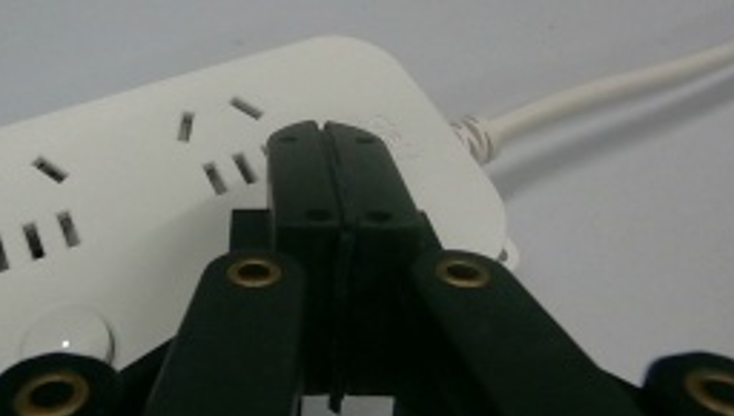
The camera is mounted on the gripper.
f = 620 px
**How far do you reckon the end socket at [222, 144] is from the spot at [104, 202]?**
1.1 in

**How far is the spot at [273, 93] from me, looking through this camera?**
5.5 in

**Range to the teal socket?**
This photo doesn't show any teal socket.

